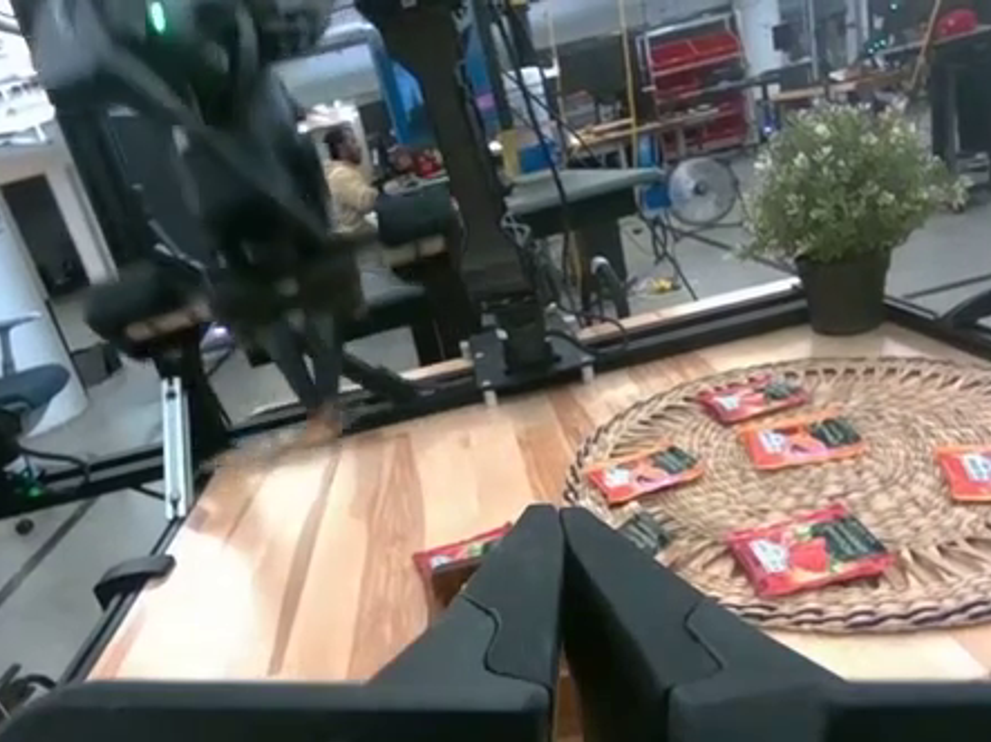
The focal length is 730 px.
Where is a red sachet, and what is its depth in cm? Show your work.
Pixel: (810, 550)
Endpoints: (745, 569), (873, 535)
Size in pixels = √((873 − 745)² + (569 − 535)²) = 132 px
Real size ≈ 7.6 cm
Depth = focal length × real size / size in pixels = 730 × 7.6 / 132 = 42.0 cm
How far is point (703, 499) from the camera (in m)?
0.501
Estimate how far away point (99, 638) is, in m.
0.516
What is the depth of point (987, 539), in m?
0.397
